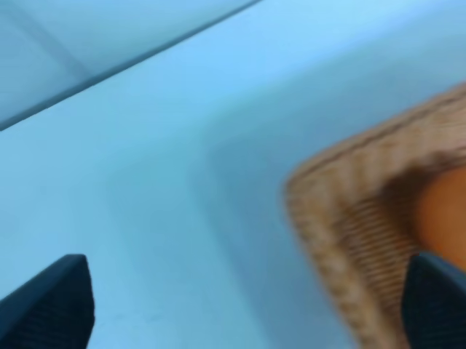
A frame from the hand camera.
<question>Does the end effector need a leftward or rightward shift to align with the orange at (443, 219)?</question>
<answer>Right, judging by the image.</answer>
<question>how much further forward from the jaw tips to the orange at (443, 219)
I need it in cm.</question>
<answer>Something like 18.7 centimeters.</answer>
